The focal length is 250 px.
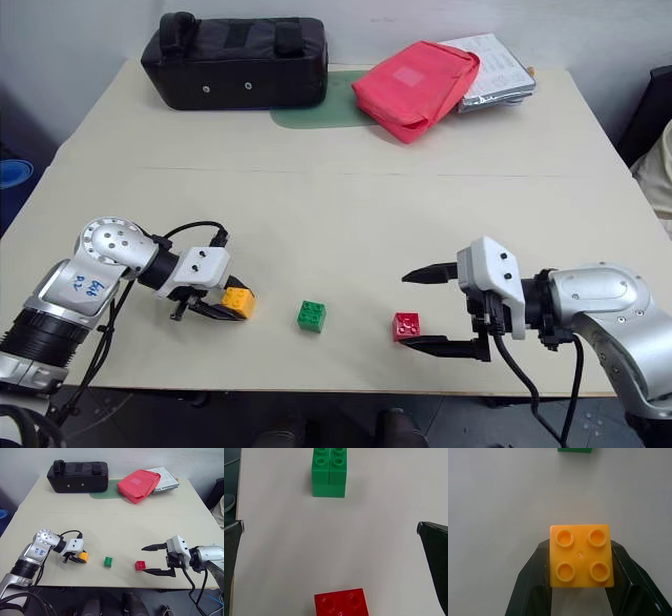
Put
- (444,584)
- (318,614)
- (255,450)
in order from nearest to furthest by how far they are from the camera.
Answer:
(444,584) → (318,614) → (255,450)

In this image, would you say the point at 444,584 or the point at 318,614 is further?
the point at 318,614

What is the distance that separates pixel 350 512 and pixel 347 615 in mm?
104

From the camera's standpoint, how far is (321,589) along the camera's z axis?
0.193 meters

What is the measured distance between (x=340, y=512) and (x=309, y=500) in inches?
1.27

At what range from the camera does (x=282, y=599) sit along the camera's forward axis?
19.0cm

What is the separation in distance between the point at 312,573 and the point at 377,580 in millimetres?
50

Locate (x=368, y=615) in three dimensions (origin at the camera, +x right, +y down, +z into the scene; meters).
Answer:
(0.019, 0.048, 0.153)

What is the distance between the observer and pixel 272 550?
21.1 centimetres

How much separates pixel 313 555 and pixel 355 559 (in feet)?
0.114

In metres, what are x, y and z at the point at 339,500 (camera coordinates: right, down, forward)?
(0.003, -0.029, 0.238)

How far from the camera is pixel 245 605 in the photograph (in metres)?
0.185

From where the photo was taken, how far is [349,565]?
0.205m

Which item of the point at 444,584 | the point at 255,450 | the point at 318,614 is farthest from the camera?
the point at 255,450

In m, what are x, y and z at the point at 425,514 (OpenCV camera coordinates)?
(0.080, -0.016, 0.232)

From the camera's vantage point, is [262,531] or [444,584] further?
[262,531]

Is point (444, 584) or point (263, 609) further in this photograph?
point (263, 609)

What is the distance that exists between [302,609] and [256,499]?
11.6 cm

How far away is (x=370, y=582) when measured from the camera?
0.646 ft

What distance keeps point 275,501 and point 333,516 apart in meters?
0.058

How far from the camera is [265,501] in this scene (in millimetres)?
237

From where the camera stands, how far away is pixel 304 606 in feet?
0.611

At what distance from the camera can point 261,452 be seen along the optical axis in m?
0.272
